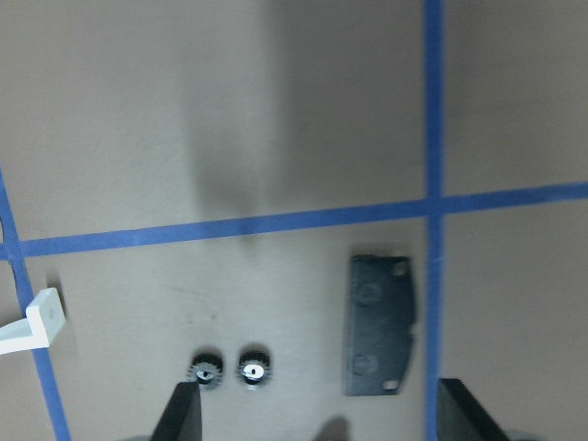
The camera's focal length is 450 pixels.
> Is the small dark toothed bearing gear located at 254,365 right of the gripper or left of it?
left
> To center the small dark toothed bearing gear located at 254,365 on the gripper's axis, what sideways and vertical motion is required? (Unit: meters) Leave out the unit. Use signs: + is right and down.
[-0.030, 0.034]
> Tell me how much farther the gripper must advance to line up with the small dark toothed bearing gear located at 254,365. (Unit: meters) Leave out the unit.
0.107
